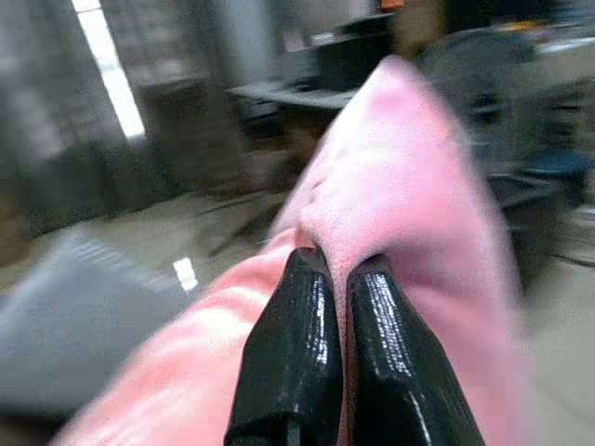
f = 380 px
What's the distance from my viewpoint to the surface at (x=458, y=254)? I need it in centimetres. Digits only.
11

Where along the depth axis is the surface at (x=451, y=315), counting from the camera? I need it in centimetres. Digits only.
10

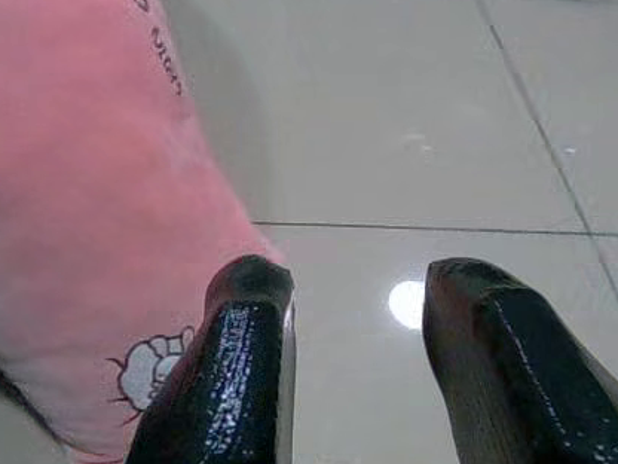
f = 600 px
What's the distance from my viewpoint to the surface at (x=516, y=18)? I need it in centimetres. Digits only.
94

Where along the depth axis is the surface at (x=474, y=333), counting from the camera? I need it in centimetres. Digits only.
7

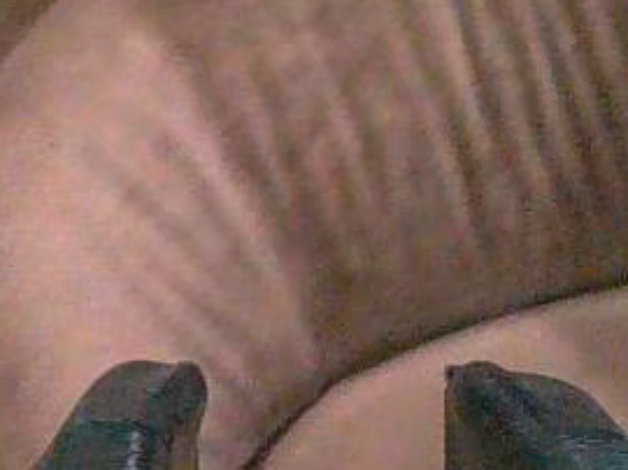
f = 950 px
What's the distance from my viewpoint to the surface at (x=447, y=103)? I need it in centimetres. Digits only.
68

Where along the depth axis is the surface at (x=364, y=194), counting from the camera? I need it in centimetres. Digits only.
68

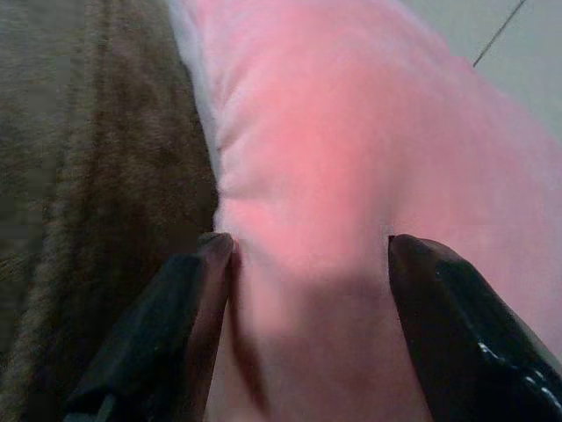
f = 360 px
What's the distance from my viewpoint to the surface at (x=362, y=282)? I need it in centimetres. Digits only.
9

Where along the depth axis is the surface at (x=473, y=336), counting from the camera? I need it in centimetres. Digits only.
6

